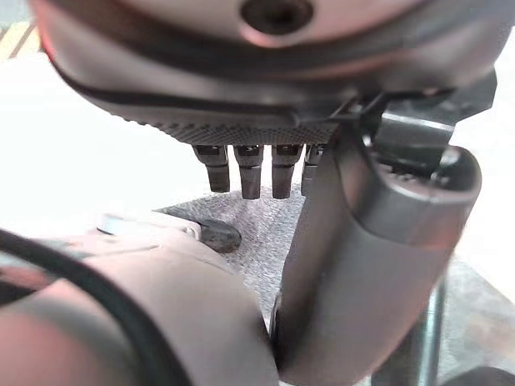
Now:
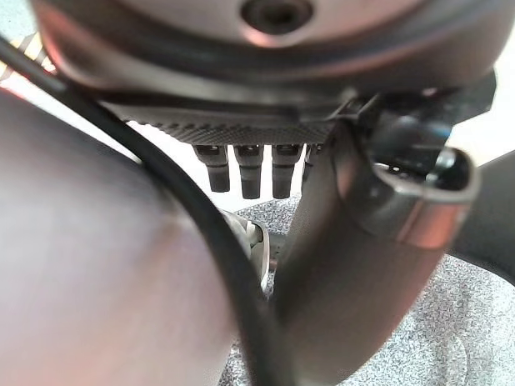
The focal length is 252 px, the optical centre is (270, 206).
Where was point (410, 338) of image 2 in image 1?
hidden
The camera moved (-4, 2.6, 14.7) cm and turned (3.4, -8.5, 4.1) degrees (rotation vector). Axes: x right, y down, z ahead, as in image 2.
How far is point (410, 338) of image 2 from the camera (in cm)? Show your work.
In image 1: hidden, so can't triangulate
Depth: about 52.6 cm
